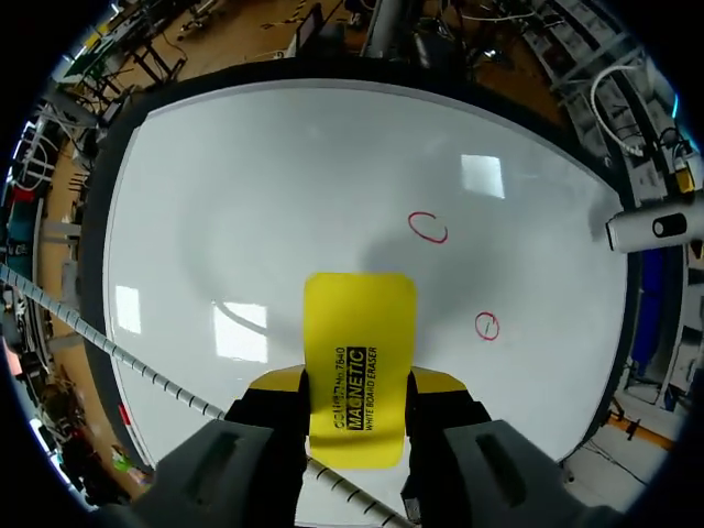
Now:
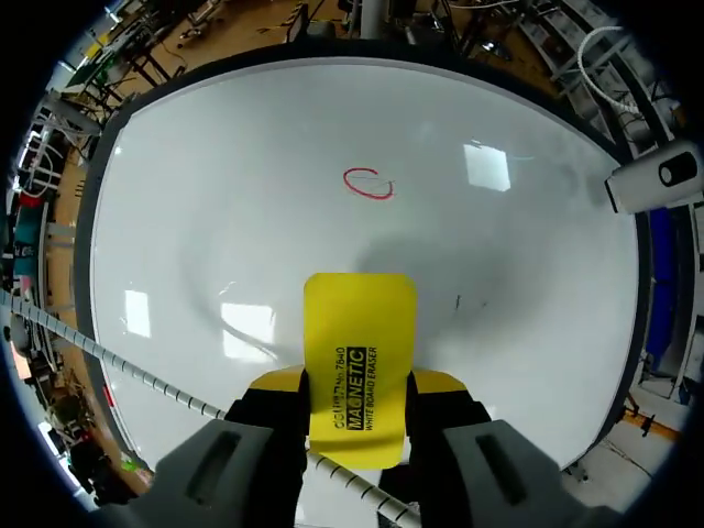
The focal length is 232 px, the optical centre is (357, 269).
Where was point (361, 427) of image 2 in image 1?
moved
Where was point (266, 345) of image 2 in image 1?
hidden
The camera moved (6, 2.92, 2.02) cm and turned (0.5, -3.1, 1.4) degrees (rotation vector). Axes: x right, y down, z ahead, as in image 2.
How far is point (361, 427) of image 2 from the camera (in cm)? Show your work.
Same point in image 1: it moved, so can't triangulate
Estimated depth ≈ 8.7 cm
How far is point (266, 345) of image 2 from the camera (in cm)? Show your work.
Same point in image 1: hidden, so can't triangulate
Estimated depth ≈ 16.1 cm
